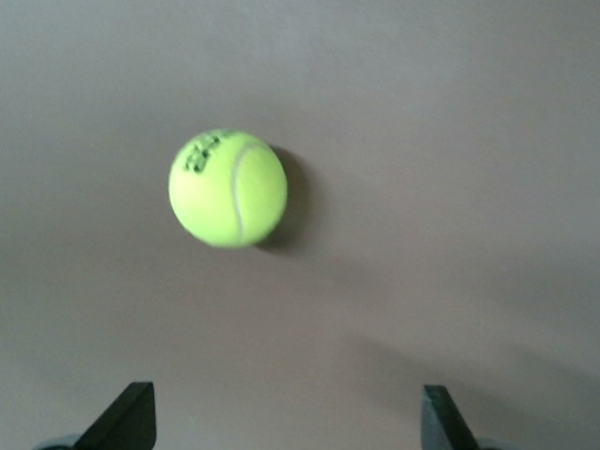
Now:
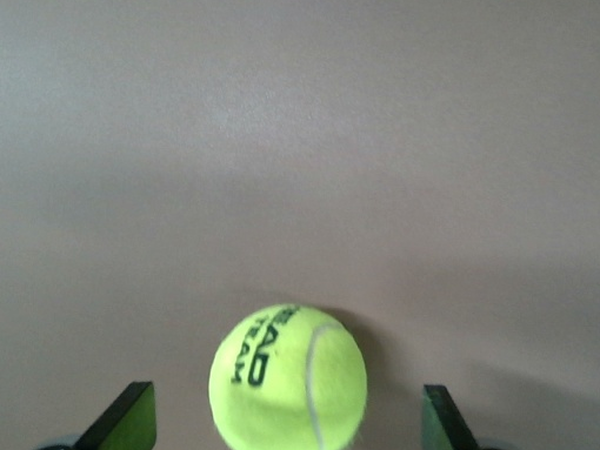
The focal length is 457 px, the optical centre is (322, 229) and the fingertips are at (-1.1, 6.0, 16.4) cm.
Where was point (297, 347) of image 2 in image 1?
[231, 151]
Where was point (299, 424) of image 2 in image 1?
[225, 201]
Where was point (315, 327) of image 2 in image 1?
[248, 143]
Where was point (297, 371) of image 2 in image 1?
[227, 166]
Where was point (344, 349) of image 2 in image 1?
[266, 160]
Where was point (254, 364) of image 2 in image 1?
[199, 159]
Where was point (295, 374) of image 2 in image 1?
[226, 168]
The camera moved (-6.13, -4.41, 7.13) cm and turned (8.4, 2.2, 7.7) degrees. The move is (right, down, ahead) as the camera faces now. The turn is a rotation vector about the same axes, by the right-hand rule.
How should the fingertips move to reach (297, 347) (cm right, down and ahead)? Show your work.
In image 1: (231, 151)
Lens distortion: small
Corrected for the turn = (231, 151) rotated by (-8.4, -2.2, -7.7) degrees = (209, 232)
Parallax in y = 232 - 347 = -115 px
Pixels from centre = 232 - 229 = 3 px
Depth = (focal length * move down - pixels from centre * move ahead) / parallax = (457 * (-4.41) - 3 * 7.13) / (-115) = (-2015.37 - 21.39) / (-115) = -2036.76 / (-115) = 17.7 cm
Right of the camera = (x - centre x) * depth / focal length = (297 - 322) * 17.7 / 457 = -1.0 cm
Down from the camera = (y - centre y) * depth / focal length = (347 - 229) * 17.7 / 457 = 4.6 cm
From the fingertips = (right, down, depth) - fingertips = (-1.0, 4.6, 17.7) - (-1.1, 6.0, 16.4) = (0.1, -1.4, 1.3) cm
Between the fingers? maybe
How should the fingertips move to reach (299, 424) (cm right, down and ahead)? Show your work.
In image 1: (225, 201)
Lens distortion: small
Corrected for the turn = (225, 201) rotated by (-8.4, -2.2, -7.7) degrees = (208, 283)
Parallax in y = 283 - 424 = -141 px
Pixels from centre = 283 - 229 = 54 px
Depth = (focal length * move down - pixels from centre * move ahead) / parallax = (457 * (-4.41) - 54 * 7.13) / (-141) = (-2015.37 - 385.02) / (-141) = -2400.39 / (-141) = 17.0 cm
Right of the camera = (x - centre x) * depth / focal length = (299 - 322) * 17.0 / 457 = -0.9 cm
Down from the camera = (y - centre y) * depth / focal length = (424 - 229) * 17.0 / 457 = 7.3 cm
From the fingertips = (right, down, depth) - fingertips = (-0.9, 7.3, 17.0) - (-1.1, 6.0, 16.4) = (0.2, 1.3, 0.6) cm
Between the fingers? maybe
